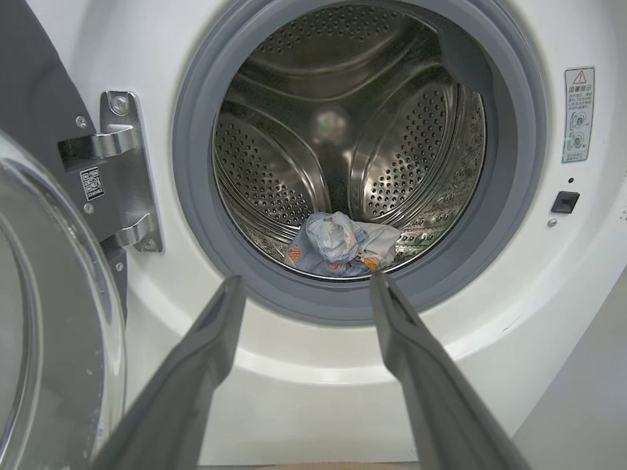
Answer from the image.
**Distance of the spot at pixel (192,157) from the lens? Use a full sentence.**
As far as I can tell, the spot at pixel (192,157) is 26.9 cm from the camera.

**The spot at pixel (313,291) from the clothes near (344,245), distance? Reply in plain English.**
Straight-line distance, the spot at pixel (313,291) to the clothes near (344,245): 7.7 cm.

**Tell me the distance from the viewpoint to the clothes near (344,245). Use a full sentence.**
Along the camera's viewing axis, the clothes near (344,245) are 42.5 cm out.

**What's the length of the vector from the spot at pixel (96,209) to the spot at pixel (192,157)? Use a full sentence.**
Going straight from the spot at pixel (96,209) to the spot at pixel (192,157) covers 8.2 cm.

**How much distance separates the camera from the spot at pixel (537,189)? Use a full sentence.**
The spot at pixel (537,189) lies at roughly 30.2 cm from the camera.

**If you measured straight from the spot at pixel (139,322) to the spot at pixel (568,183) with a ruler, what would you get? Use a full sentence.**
A straight line from the spot at pixel (139,322) to the spot at pixel (568,183) would be 44.2 cm long.

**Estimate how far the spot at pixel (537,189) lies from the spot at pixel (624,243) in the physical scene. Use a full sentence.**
Taking depth into account, the spot at pixel (624,243) and the spot at pixel (537,189) are 11.2 cm apart.

